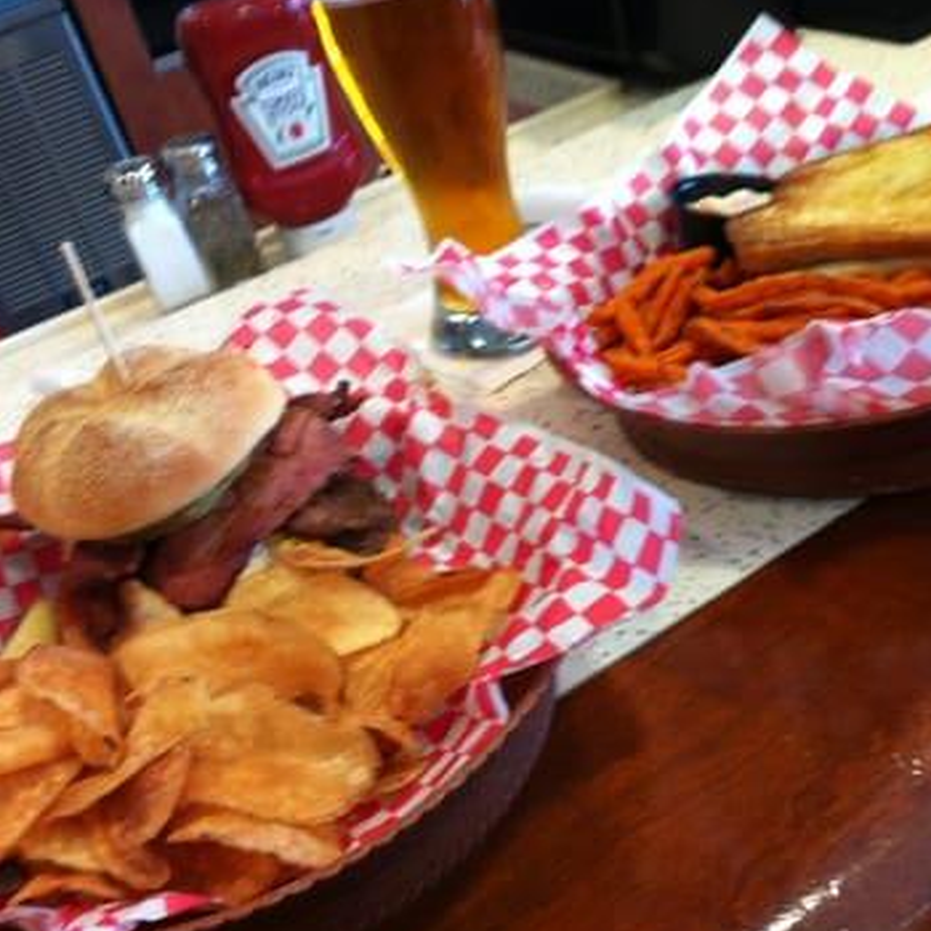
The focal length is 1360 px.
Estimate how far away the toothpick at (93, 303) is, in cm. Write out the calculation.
Opposite edges: (63, 240), (124, 377)
Physical span ≈ 7.4 cm
Span in the image = sqrt((124 - 63)^2 + (377 - 240)^2) = 150 px
Distance = focal length * physical span / span in the image = 1360 * 7.4 / 150 = 67.1 cm
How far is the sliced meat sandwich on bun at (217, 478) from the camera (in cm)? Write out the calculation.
Opposite edges: (3, 533), (357, 391)
Physical span ≈ 18.3 cm
Span in the image = sqrt((357 - 3)^2 + (533 - 391)^2) = 381 px
Distance = focal length * physical span / span in the image = 1360 * 18.3 / 381 = 65.3 cm
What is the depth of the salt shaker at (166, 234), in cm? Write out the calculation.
Opposite edges: (122, 160), (190, 304)
Physical span ≈ 14.2 cm
Span in the image = sqrt((190 - 122)^2 + (304 - 160)^2) = 159 px
Distance = focal length * physical span / span in the image = 1360 * 14.2 / 159 = 121.5 cm
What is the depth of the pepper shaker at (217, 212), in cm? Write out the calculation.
Opposite edges: (178, 138), (245, 279)
Physical span ≈ 14.1 cm
Span in the image = sqrt((245 - 178)^2 + (279 - 138)^2) = 156 px
Distance = focal length * physical span / span in the image = 1360 * 14.1 / 156 = 122.9 cm
